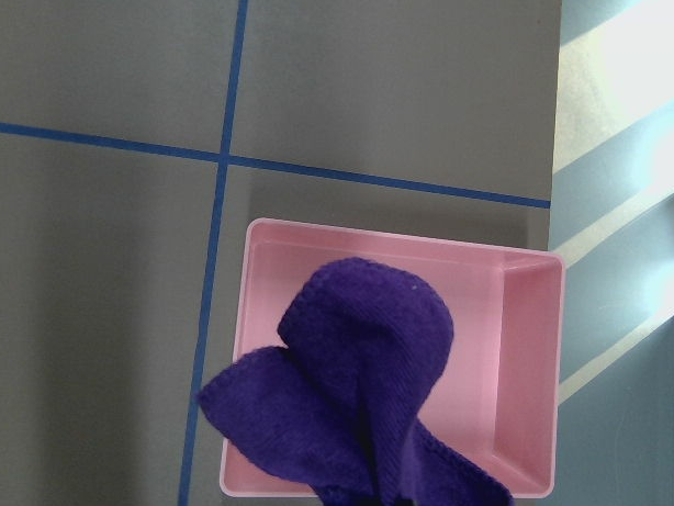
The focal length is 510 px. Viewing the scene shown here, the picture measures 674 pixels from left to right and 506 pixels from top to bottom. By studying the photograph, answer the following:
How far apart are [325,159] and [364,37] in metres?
0.155

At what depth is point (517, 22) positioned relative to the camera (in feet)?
2.095

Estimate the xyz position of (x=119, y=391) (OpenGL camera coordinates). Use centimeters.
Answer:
(-22.0, -14.0, -51.7)

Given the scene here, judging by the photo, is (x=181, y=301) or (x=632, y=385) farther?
(x=632, y=385)

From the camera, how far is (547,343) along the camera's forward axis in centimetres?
52.3

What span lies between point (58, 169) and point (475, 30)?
50.5cm

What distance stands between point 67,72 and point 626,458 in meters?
1.679

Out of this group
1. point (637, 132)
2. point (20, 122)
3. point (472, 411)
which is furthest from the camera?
point (637, 132)

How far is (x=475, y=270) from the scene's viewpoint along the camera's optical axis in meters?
0.602

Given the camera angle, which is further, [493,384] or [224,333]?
[493,384]

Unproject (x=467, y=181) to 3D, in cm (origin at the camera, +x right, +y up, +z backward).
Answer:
(15.7, 8.6, -61.0)

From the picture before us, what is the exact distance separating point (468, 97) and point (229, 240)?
1.099 feet

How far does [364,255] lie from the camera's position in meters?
0.579

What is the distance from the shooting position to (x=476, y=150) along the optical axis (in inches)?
24.24

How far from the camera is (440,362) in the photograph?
183mm

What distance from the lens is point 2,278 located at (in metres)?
0.503

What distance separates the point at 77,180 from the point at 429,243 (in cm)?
36.4

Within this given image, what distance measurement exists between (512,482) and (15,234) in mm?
559

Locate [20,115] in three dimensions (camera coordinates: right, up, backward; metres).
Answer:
(-0.321, 0.139, -0.517)

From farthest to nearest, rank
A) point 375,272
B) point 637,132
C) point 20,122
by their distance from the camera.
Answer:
point 637,132 → point 20,122 → point 375,272

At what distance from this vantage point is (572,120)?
5.111ft

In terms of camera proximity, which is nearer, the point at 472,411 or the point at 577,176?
the point at 472,411

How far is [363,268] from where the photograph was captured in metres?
0.192
